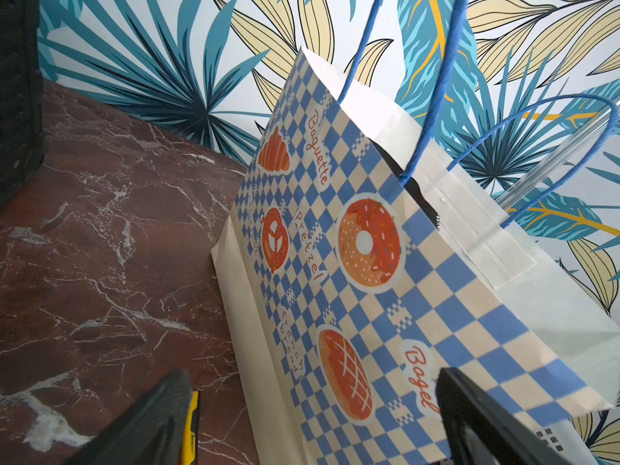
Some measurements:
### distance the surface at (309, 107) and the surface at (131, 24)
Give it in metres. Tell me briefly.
Approximately 0.436 m.

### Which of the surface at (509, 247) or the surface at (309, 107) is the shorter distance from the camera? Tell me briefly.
Should be the surface at (309, 107).

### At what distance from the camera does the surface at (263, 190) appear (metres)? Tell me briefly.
I'd say 0.250 m.

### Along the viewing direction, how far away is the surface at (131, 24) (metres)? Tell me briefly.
That's 0.420 m.

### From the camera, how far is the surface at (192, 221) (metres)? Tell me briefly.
Looks like 0.400 m.

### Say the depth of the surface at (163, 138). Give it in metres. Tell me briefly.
0.488 m, roughly.

